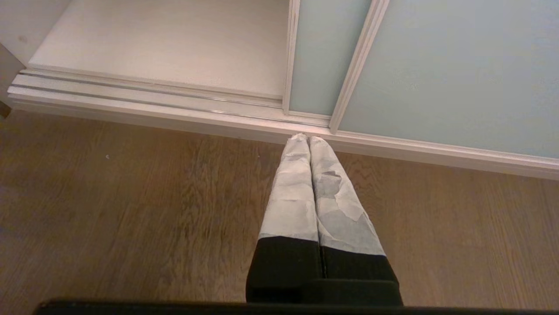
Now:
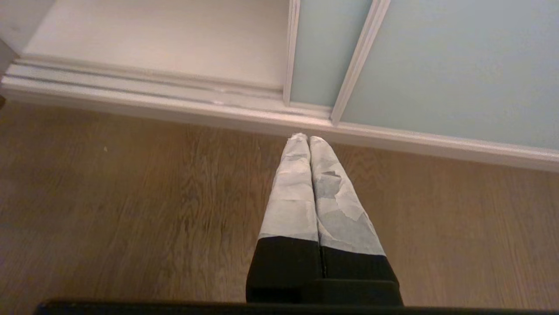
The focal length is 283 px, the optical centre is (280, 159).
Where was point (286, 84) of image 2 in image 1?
[285, 92]
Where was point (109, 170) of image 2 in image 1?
[111, 178]
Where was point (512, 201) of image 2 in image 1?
[508, 207]
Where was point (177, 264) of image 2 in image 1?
[177, 271]
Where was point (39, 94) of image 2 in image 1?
[44, 103]
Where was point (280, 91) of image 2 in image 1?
[279, 100]
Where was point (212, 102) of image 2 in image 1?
[213, 111]
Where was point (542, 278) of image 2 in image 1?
[540, 285]
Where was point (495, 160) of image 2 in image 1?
[491, 167]
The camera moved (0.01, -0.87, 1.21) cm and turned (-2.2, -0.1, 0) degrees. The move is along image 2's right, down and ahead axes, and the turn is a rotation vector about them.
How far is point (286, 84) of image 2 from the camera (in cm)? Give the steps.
In image 1: (285, 92)
Lens distortion: small
Corrected for the turn = (285, 92) rotated by (2.2, 0.1, 0) degrees = (286, 80)
Parallax in y = 80 − 84 = -4 px, too small to triangulate
Estimated depth ≈ 64.0 cm
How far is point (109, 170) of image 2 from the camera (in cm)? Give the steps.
In image 1: (111, 178)
Lens distortion: small
Corrected for the turn = (111, 178) rotated by (2.2, 0.1, 0) degrees = (112, 167)
Parallax in x = 112 − 109 = 3 px, too small to triangulate
Estimated depth ≈ 70.2 cm
